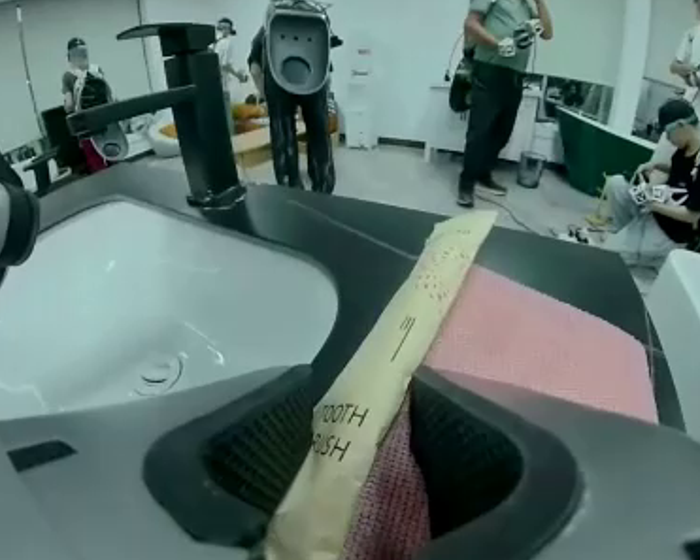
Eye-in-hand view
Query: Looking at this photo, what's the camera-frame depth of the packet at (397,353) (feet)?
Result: Around 0.4 feet.
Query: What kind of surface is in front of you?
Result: It is a dark countertop with a white sink set into it.
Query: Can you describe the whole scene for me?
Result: A dark counter holds a white sink with a black faucet, a pink cloth and a pale yellow paper packet printed with toothbrush lettering. Behind it is a bright room with white walls, where several people are standing or sitting, some of them holding equipment. A dark green tub-like object and a small bin are also in the background.
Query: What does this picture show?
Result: A gripper is at a paper toothbrush packet and a pink cloth on a dark countertop beside a white sink, with several people in the room behind.
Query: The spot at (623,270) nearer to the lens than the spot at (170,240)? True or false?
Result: True.
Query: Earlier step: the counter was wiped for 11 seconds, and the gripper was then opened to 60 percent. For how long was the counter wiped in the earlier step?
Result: The counter was wiped for 11 seconds.
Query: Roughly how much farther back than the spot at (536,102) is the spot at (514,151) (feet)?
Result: Around 1.2 feet.
